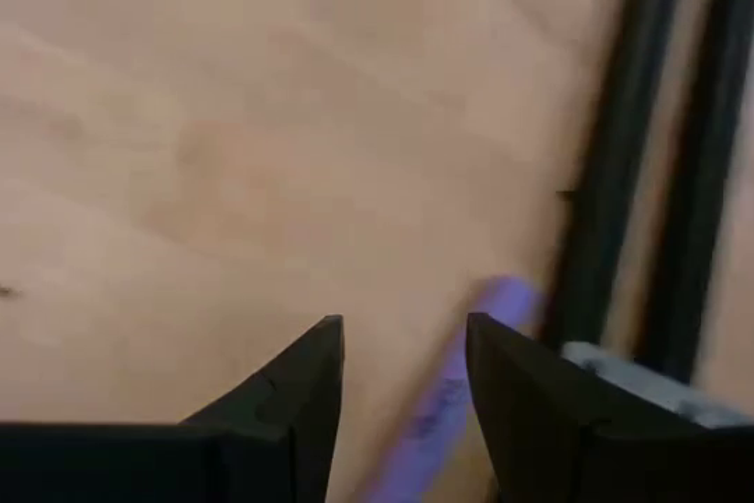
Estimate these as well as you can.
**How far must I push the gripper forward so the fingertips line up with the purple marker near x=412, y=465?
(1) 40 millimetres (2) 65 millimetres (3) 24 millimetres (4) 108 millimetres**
3

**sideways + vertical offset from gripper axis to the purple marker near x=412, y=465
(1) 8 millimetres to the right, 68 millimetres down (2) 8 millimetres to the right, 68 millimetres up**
1

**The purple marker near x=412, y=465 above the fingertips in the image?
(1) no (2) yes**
1

